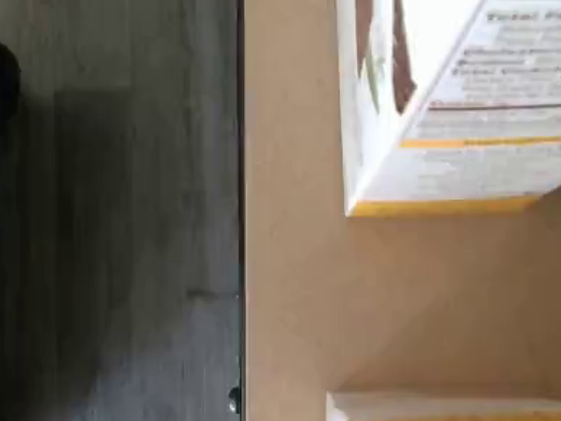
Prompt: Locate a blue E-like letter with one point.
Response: no blue E-like letter in view

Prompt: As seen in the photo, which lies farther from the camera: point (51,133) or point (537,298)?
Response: point (51,133)

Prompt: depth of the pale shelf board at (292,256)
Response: 0.260 m

